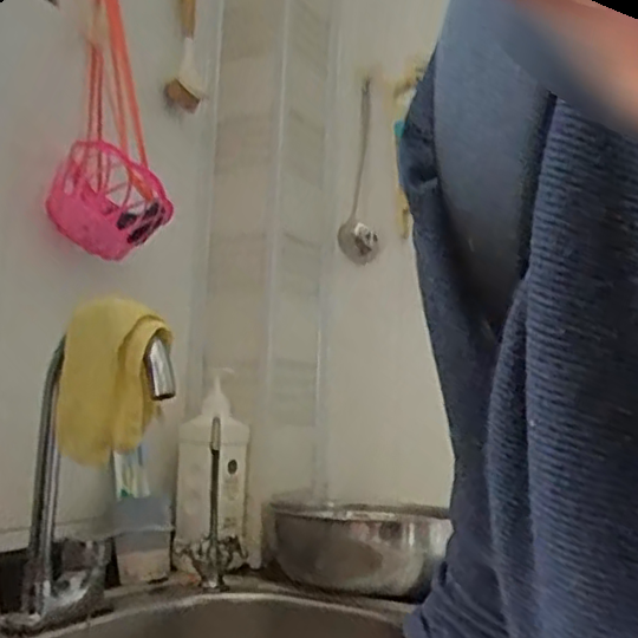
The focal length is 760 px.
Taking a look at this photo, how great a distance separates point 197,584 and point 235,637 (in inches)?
3.37

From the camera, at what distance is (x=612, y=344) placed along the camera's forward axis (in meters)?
0.199

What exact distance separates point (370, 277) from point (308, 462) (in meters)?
0.331

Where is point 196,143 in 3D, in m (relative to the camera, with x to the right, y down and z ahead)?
(-0.216, -0.310, 1.342)

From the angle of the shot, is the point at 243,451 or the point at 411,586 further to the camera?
the point at 243,451

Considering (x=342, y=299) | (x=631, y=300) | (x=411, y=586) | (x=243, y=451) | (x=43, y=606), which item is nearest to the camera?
(x=631, y=300)

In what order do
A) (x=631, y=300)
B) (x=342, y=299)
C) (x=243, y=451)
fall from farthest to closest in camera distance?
(x=342, y=299)
(x=243, y=451)
(x=631, y=300)

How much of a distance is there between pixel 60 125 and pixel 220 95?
371mm

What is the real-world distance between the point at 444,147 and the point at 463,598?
216 millimetres

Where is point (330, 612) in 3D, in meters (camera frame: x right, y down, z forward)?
(0.015, 0.381, 1.001)

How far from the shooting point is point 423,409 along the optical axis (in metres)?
1.336

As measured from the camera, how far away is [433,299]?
1.000ft

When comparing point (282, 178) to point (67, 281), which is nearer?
point (67, 281)

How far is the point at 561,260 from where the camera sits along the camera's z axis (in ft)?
0.670

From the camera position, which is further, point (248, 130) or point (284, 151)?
point (248, 130)

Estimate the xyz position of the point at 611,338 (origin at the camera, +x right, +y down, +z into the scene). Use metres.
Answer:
(0.077, 0.005, 0.199)

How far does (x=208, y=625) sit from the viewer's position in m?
0.991

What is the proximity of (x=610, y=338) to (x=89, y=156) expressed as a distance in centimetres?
101.6

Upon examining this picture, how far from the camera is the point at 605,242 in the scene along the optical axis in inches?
7.88

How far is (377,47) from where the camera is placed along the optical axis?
1.385 metres

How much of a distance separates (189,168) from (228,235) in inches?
5.55

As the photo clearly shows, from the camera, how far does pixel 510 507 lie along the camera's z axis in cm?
24.6

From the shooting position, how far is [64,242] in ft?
3.513
